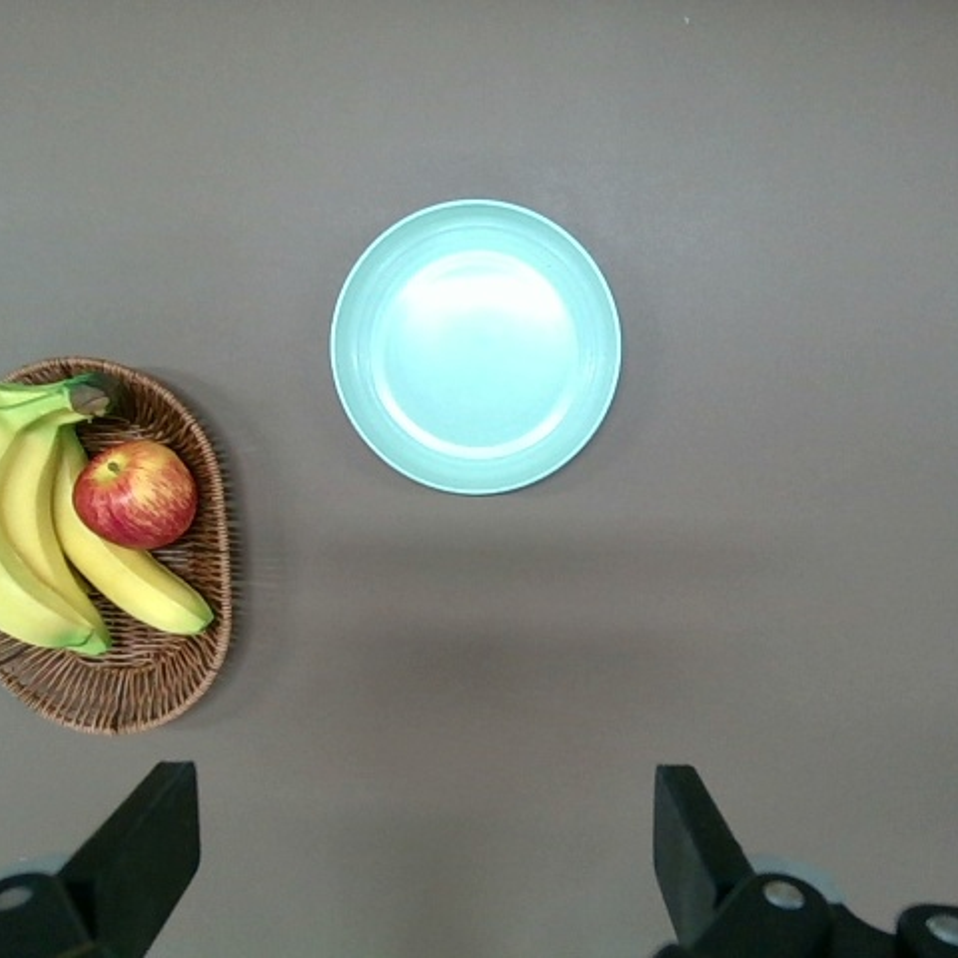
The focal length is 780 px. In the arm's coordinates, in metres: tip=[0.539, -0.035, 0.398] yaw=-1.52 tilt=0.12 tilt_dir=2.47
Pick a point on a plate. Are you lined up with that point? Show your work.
Plate: at (478, 334)
Where the gripper would land: (504, 480)
Gap right in the picture ~ -0.018 m
Gap up in the picture ~ 0.101 m
Picture right, in the arm's axes = (cos(yaw), sin(yaw)) = (cos(-1.52), sin(-1.52)) = (0.051, -0.999)
Picture up, in the arm's axes = (-sin(yaw), cos(yaw)) = (0.999, 0.051)
Move = gap right * picture right + gap up * picture up = -0.018 * (0.051, -0.999) + 0.101 * (0.999, 0.051) = (0.100, 0.023) m
Goal = tip + move = (0.539, -0.035) + (0.100, 0.023) = (0.639, -0.012) m
Distance to move = sqrt(0.100**2 + 0.023**2) = 0.103 m
Lined up (within 0.02 m)? 0.103 >= 0.02, so no
